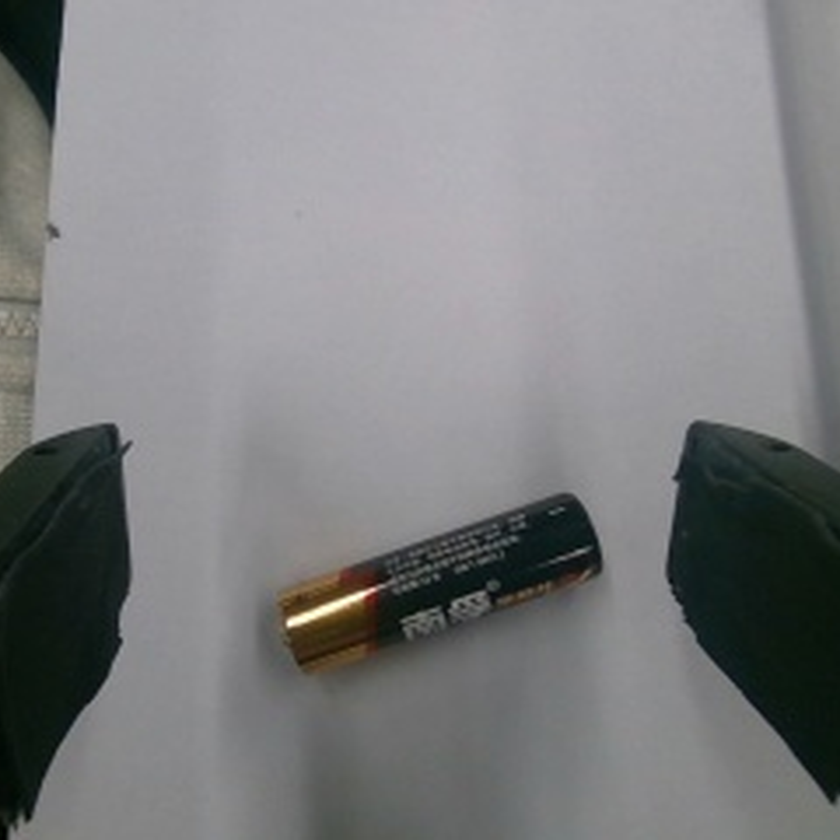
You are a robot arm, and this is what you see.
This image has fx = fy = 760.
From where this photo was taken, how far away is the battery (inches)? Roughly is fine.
4
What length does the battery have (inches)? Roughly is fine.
2
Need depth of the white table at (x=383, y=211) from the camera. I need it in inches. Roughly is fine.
5
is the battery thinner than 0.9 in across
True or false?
True.
